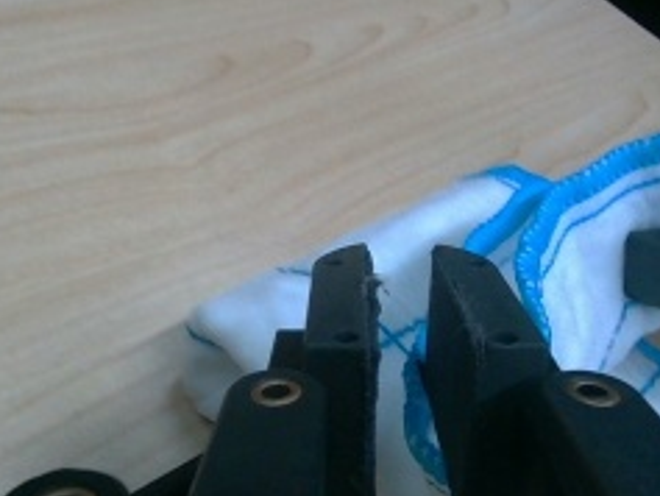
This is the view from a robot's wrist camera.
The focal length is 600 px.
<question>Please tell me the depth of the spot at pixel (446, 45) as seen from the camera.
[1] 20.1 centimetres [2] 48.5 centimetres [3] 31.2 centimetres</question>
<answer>3</answer>
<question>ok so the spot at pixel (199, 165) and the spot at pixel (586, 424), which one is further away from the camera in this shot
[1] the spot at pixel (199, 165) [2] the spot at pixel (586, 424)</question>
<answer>1</answer>
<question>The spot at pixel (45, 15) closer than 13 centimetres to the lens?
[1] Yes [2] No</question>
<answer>2</answer>
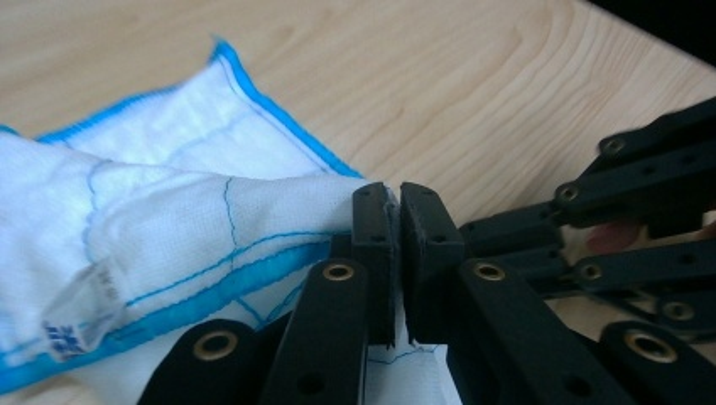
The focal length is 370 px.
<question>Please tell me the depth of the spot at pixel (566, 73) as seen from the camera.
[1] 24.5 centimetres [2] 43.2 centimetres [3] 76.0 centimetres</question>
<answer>1</answer>
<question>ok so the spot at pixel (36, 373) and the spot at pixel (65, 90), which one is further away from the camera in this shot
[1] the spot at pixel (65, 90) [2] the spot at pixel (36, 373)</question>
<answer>1</answer>
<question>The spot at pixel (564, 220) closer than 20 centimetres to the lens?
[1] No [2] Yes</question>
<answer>2</answer>
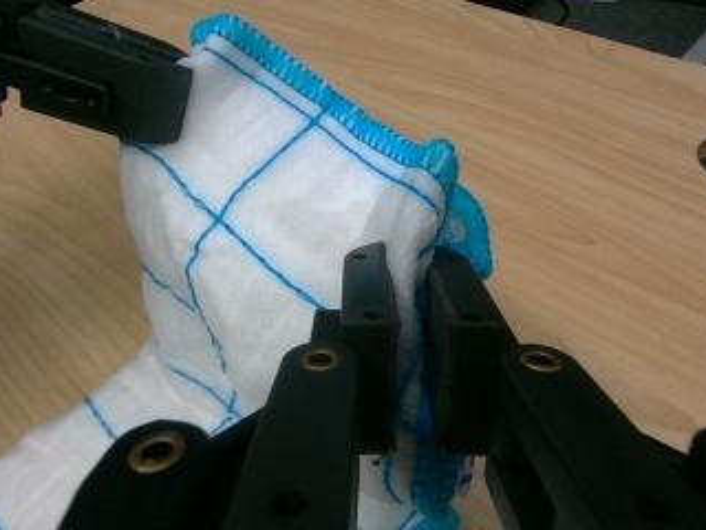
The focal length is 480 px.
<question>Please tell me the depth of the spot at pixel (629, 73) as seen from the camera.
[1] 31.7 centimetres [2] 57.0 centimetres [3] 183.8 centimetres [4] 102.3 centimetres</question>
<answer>1</answer>
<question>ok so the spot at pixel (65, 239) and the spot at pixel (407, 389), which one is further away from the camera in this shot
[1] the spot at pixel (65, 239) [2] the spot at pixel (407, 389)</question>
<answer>1</answer>
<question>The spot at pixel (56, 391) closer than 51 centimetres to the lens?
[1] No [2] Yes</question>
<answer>2</answer>
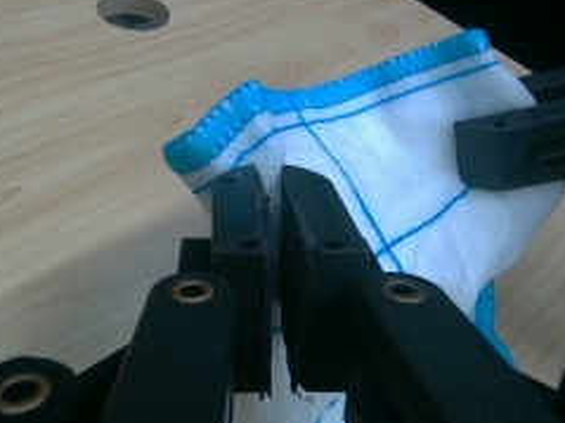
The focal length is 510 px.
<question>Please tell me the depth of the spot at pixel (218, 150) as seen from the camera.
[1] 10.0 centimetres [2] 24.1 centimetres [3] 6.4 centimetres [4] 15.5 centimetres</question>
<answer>1</answer>
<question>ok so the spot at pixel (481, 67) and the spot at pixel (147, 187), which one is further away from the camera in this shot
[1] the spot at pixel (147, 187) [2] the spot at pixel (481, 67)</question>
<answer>1</answer>
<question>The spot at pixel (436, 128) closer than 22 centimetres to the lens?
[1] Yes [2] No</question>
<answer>1</answer>
